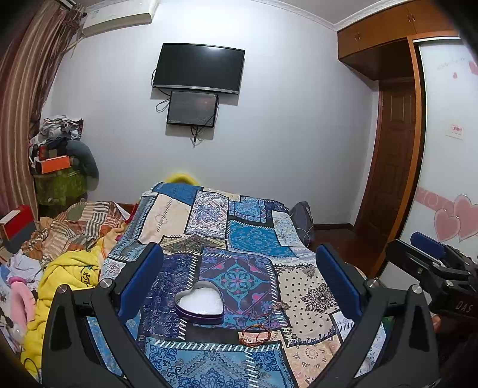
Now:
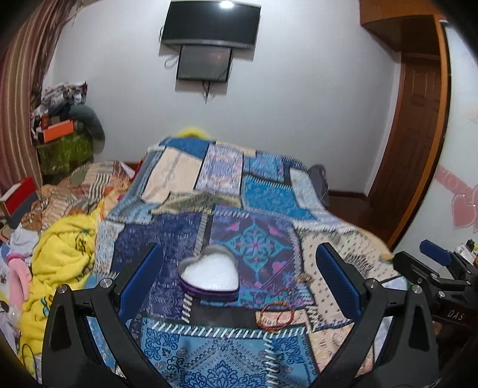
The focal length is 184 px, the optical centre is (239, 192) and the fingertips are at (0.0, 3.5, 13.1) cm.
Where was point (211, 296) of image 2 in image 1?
[202, 319]
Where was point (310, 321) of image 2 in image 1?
[285, 339]
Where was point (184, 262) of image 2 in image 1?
[179, 294]
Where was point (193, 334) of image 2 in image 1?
[188, 348]
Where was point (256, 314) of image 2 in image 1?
[238, 334]
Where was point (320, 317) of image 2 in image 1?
[294, 336]
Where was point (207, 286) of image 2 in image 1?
[198, 311]
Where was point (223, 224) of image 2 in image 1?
[211, 264]
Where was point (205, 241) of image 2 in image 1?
[195, 278]
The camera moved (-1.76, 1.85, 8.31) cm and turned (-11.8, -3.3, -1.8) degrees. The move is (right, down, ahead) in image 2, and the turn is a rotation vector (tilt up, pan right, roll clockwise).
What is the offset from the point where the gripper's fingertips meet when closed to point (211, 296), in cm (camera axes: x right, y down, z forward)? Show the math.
Match in image 1: (202, 319)
Lens distortion: too large to triangulate
Estimated depth ≈ 24.0 cm
Right of the camera ≈ -4.2 cm
Down from the camera ≈ 15.4 cm
Offset = (right, down, depth) − fingertips = (-4.2, 15.4, 24.0) − (0.0, 3.5, 13.1) = (-4.2, 11.9, 10.9) cm
Would closing now pinch that exact spot? no
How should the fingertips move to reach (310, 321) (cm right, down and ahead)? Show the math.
Match in image 1: (285, 339)
Lens distortion: too large to triangulate
Estimated depth ≈ 22.4 cm
Right of the camera ≈ 11.3 cm
Down from the camera ≈ 20.7 cm
Offset = (right, down, depth) − fingertips = (11.3, 20.7, 22.4) − (0.0, 3.5, 13.1) = (11.3, 17.2, 9.3) cm
Would closing now pinch that exact spot? no
